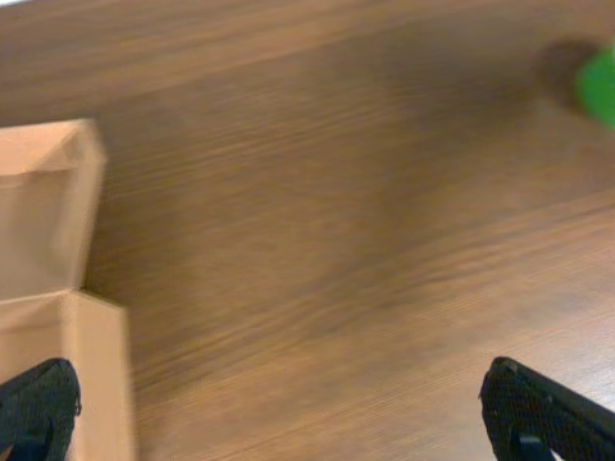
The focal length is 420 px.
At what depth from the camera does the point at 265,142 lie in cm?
39.5

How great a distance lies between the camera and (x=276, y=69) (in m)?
0.420

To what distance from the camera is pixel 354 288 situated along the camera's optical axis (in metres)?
0.362

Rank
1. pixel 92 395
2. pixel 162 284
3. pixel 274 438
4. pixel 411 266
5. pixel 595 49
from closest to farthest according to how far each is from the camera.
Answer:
1. pixel 92 395
2. pixel 274 438
3. pixel 162 284
4. pixel 411 266
5. pixel 595 49

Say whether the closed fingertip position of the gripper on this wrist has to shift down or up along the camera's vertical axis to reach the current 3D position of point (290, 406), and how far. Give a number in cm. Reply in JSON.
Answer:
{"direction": "down", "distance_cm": 10.6}

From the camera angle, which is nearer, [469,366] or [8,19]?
[469,366]

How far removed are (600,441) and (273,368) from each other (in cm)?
29.3

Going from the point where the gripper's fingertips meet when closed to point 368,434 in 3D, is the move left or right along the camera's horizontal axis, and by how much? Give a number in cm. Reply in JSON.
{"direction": "right", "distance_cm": 5.4}

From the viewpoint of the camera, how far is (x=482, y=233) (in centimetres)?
38.7

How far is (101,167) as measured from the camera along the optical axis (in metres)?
0.374

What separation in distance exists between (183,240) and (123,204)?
65mm

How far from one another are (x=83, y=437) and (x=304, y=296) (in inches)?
7.40

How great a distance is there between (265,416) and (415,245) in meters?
0.193

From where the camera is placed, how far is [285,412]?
32.7 centimetres

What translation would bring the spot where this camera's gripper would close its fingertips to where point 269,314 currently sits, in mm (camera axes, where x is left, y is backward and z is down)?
(26, -253, 36)

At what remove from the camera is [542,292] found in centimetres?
37.6

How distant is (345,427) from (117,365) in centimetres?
18.3

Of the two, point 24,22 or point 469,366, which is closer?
point 469,366

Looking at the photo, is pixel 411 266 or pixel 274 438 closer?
pixel 274 438

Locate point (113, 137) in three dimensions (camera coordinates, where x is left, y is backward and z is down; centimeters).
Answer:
(18.4, -38.3, -8.8)

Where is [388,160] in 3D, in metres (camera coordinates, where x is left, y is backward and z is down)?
(-0.077, -0.401, -0.066)

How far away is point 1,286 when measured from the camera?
0.334 meters

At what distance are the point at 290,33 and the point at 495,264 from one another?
0.305 m

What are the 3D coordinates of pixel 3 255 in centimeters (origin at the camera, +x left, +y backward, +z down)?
(26.3, -34.2, 2.2)

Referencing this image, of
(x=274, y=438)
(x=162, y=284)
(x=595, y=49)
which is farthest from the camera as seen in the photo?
(x=595, y=49)

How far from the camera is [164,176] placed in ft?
1.235

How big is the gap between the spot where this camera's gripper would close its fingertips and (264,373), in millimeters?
255
